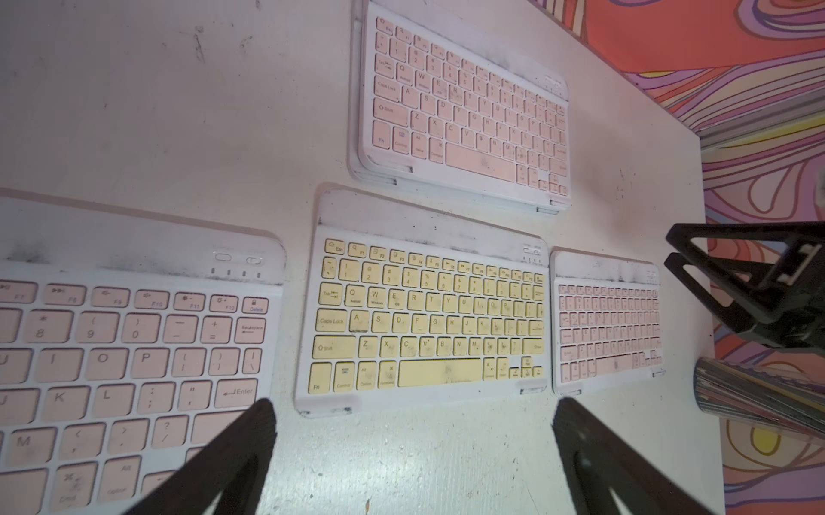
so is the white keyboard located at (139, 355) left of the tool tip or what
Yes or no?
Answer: yes
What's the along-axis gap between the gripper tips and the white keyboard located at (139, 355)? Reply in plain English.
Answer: Looking down the gripper's axis, the fingertips are behind the white keyboard located at (139, 355) by 5.2 cm.
